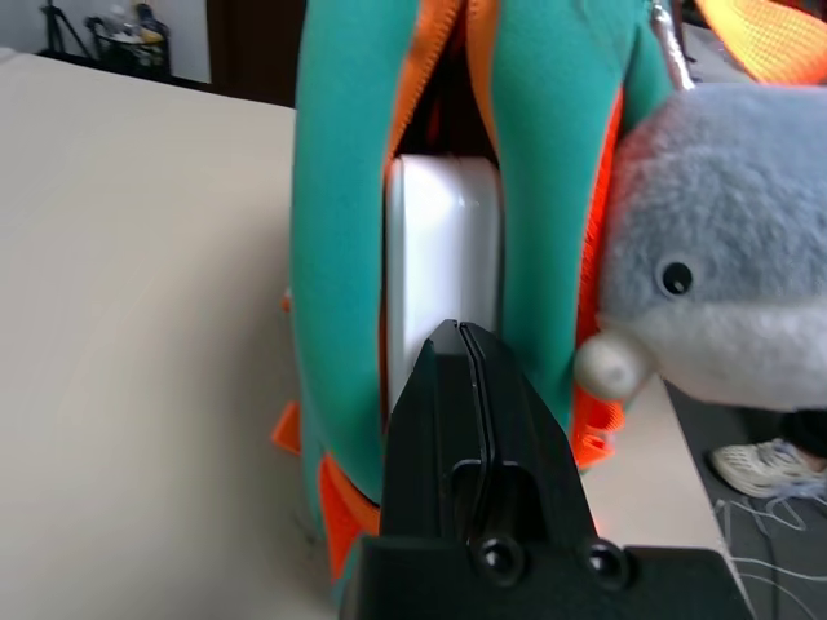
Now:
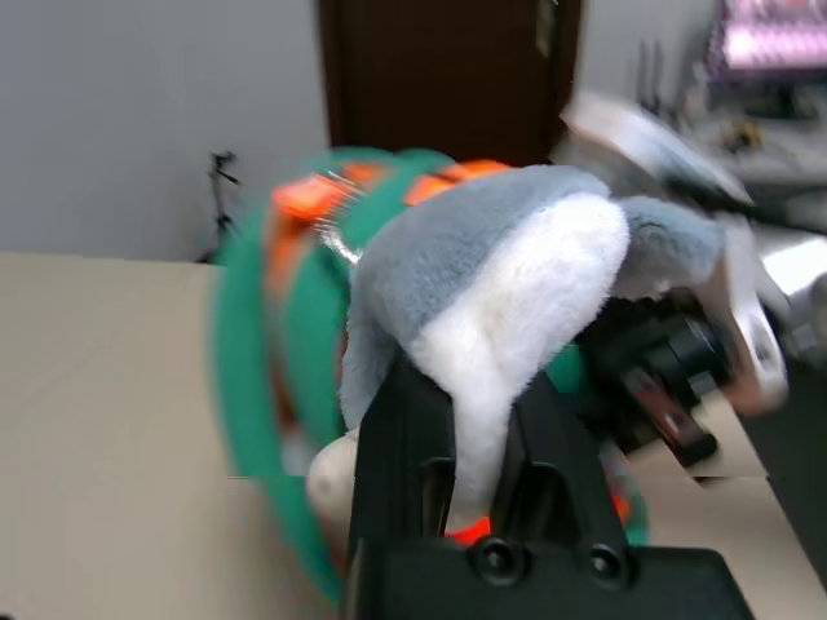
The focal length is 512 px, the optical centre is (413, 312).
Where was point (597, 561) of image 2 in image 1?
on the gripper
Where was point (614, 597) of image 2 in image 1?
on the gripper
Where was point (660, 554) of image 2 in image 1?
on the gripper
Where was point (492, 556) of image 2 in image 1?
on the gripper
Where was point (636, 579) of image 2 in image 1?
on the gripper
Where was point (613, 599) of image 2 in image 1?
on the gripper
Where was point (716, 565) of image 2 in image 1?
on the gripper
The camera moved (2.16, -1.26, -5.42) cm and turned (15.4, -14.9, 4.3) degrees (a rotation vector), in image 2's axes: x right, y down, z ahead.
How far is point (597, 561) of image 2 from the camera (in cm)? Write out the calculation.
Match in image 1: it moves with the camera, so can't triangulate
Estimated depth ≈ 6.4 cm
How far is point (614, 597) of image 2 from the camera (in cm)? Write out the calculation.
Match in image 1: it moves with the camera, so can't triangulate
Estimated depth ≈ 6.2 cm
